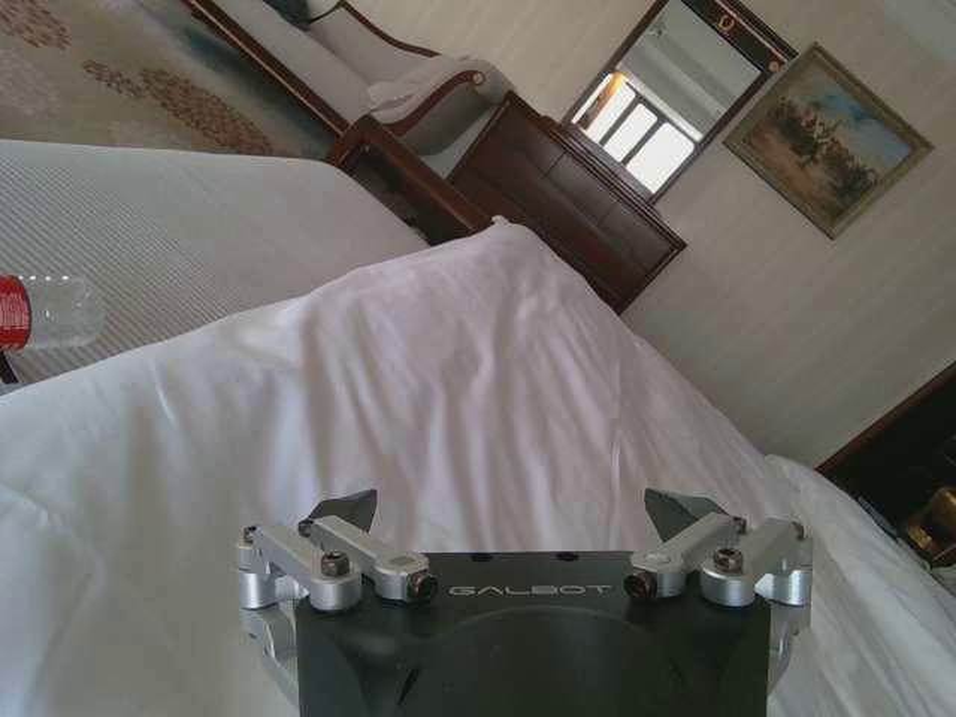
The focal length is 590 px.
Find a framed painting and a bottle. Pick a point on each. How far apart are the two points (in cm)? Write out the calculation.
Framed painting: at (822, 138), depth ~ 307.9 cm
Bottle: at (48, 312), depth ~ 49.1 cm
Gap across the image ~ 245.3 cm
Depth gap = 307.9 - 49.1 = 258.8 cm
Distance = sqrt(gap across the image**2 + depth gap**2) = sqrt(245.3**2 + 258.8**2) = 356.6 cm
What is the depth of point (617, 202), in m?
2.95
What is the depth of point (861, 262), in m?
3.21
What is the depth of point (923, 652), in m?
0.98
